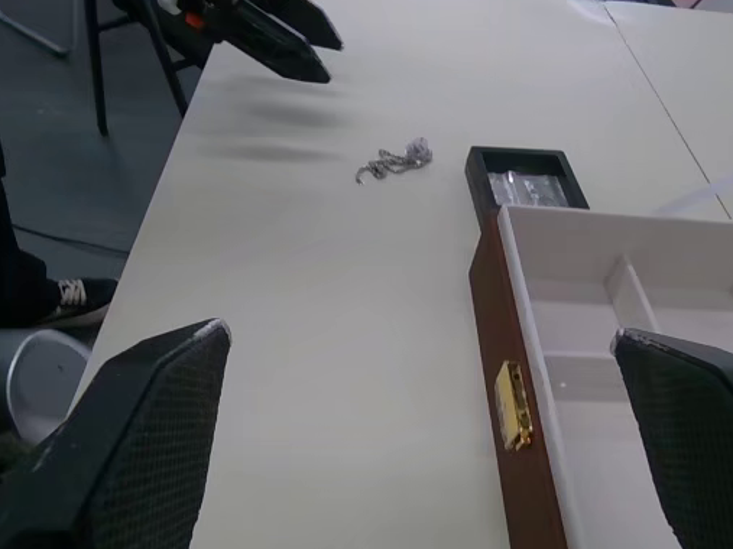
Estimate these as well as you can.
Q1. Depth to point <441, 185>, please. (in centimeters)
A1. 39

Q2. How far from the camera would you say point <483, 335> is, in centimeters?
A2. 29

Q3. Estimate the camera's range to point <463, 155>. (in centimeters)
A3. 42

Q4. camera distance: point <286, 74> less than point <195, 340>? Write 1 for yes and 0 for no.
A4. 0

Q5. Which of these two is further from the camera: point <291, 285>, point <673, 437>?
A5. point <291, 285>

